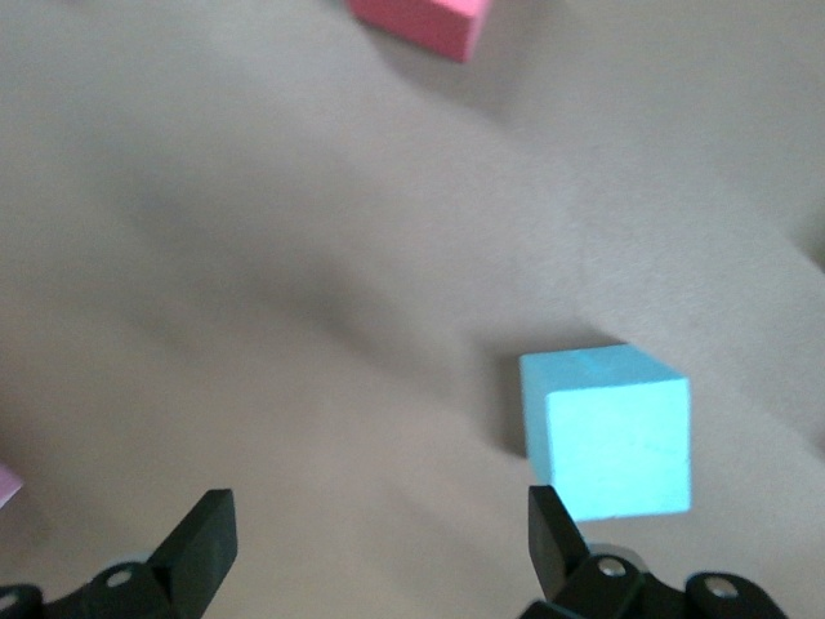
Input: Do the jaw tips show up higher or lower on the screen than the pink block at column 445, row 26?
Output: lower
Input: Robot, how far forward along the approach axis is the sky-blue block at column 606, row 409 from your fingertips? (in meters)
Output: approximately 0.044 m
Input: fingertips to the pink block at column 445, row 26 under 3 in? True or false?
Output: false
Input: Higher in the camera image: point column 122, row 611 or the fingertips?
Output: the fingertips
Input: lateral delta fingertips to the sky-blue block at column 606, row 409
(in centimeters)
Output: right by 9.1 cm
